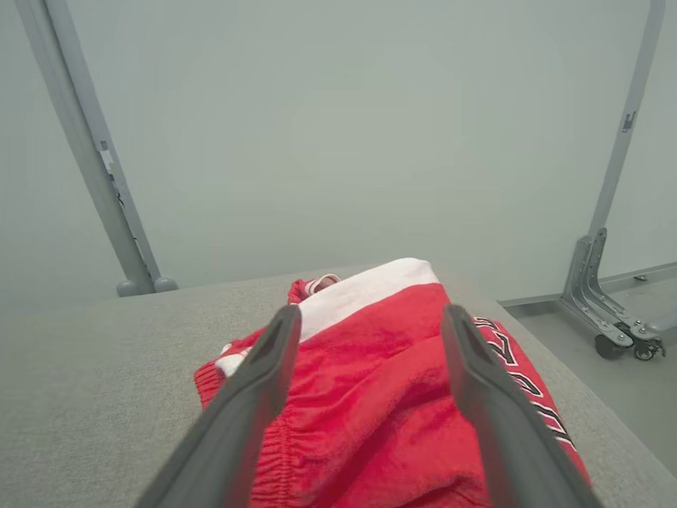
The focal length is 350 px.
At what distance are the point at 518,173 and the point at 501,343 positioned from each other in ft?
1.970

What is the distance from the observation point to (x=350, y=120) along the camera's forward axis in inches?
25.92

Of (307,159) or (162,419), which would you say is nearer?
(162,419)

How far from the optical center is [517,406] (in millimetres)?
66

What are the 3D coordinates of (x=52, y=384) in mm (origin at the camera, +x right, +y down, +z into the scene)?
(-227, 104, 275)

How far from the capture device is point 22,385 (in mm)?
275

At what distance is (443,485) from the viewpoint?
0.130m

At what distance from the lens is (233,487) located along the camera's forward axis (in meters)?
0.062

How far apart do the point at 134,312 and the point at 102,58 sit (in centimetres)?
44.7

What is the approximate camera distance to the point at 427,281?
224mm

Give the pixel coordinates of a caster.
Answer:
(608,348)

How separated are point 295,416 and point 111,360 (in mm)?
223

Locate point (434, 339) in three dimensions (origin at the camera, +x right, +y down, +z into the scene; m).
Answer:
(0.049, 0.044, 0.173)

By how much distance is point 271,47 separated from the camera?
1.964 ft

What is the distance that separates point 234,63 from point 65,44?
253 mm

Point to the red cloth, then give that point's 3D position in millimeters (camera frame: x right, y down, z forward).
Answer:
[370,408], at (14, 69, 148)

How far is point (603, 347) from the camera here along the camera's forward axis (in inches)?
29.01

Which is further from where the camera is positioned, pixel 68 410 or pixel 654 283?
pixel 654 283

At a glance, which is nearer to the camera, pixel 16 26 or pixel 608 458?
pixel 608 458
